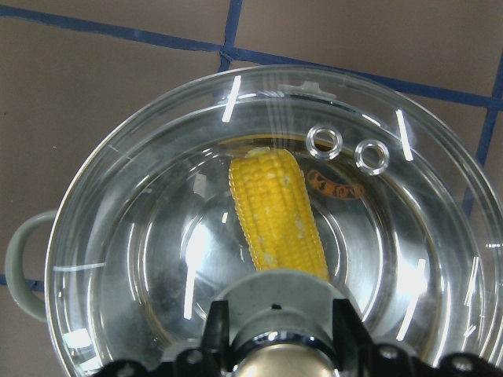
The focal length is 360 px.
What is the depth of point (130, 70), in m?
0.315
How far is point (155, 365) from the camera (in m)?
0.235
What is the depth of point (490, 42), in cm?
31.5
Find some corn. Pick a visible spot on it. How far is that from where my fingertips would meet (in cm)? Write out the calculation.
Where the fingertips would meet: at (280, 322), depth ≈ 16.0 cm
Corn: at (266, 180), depth ≈ 23.0 cm
Forward = object depth − fingertip depth = 23.0 − 16.0 = 7.0 cm
Right of the fingertips ≈ -0.5 cm
Down from the fingertips ≈ -6.4 cm
Straight-line distance = √(forward² + right² + down²) = √(7.0² + (-0.5)² + (-6.4)²) = 9.5 cm
